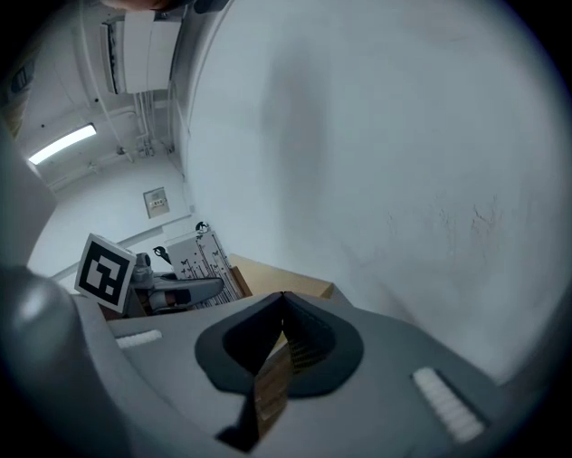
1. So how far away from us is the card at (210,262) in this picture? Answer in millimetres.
206 millimetres.
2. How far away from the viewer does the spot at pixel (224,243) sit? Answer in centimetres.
122.2 centimetres.
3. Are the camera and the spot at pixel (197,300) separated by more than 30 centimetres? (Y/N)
N.
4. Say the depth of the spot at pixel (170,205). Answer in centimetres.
226.7 centimetres.
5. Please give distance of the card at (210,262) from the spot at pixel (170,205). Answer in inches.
121.0 inches.
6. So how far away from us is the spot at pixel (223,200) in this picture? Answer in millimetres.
840 millimetres.
